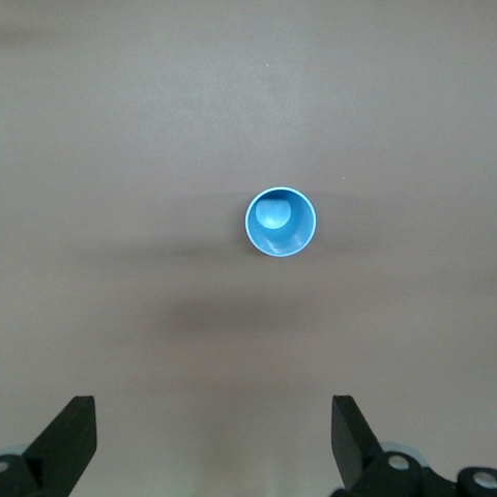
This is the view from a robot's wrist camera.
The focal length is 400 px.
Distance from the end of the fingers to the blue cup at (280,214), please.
Something like 0.389 meters.

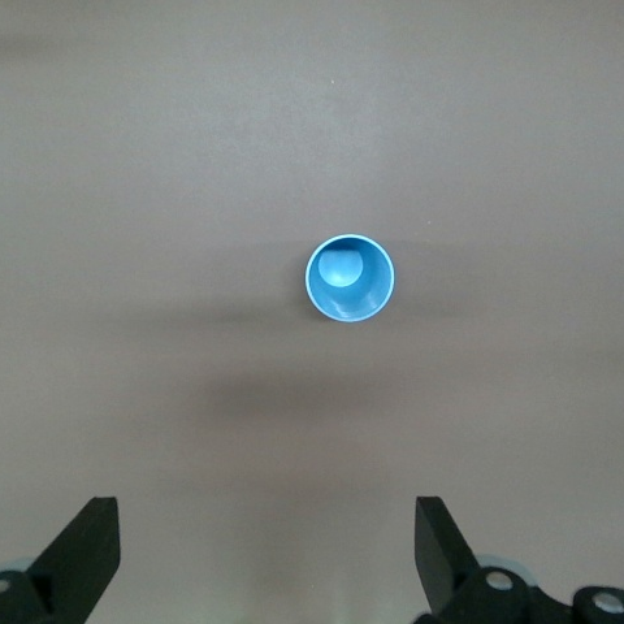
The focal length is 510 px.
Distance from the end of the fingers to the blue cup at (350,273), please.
Something like 0.388 meters.

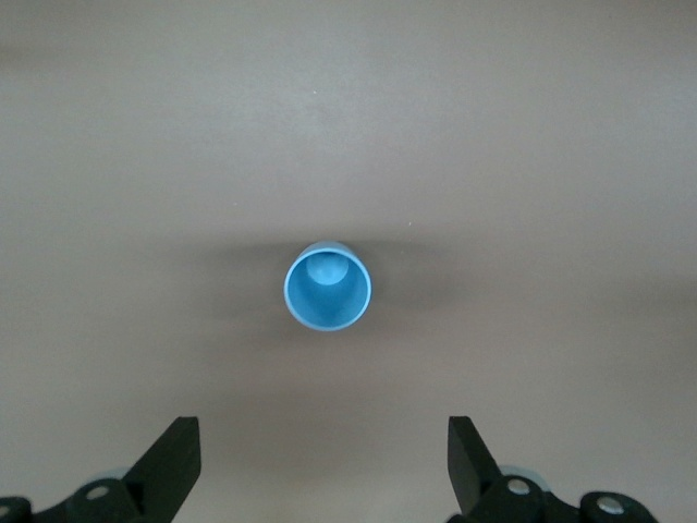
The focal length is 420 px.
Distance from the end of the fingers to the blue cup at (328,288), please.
Something like 0.310 meters.

